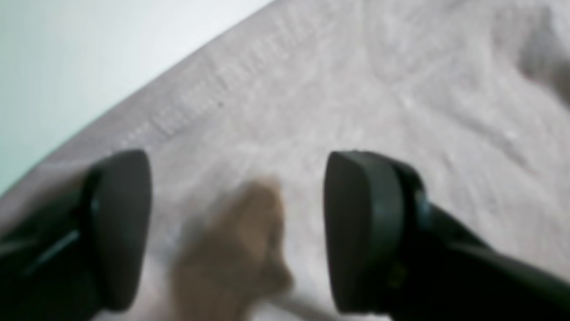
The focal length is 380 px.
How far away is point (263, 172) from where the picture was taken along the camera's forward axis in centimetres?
14.2

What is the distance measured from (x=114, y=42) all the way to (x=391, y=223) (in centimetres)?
10.0

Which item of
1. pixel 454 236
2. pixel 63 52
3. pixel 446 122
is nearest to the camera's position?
pixel 454 236

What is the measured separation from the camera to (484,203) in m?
0.192

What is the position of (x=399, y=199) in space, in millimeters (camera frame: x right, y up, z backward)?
(24, -8, -83)

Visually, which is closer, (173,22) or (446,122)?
(173,22)

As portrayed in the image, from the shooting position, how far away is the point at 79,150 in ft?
0.375

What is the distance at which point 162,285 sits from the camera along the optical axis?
0.126 m

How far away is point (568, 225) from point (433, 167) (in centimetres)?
9.7

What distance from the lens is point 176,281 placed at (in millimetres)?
128

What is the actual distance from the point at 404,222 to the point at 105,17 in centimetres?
10.7

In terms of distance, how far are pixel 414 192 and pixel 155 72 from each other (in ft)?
0.293

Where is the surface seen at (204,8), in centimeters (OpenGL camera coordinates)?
(-2.8, 5.2, -13.5)

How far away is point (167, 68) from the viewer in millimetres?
128

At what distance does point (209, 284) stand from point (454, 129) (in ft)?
0.423

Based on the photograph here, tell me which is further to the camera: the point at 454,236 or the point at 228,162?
the point at 228,162

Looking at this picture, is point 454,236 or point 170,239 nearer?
point 454,236

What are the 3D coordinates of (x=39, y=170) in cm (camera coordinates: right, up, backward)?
(-7.4, -0.3, -10.9)

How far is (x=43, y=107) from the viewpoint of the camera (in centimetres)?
11.0

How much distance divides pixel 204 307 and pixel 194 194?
0.041m

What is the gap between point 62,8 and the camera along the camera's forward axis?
4.51 inches

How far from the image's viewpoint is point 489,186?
0.193m

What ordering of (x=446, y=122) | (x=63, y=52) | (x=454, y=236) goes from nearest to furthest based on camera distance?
(x=454, y=236), (x=63, y=52), (x=446, y=122)
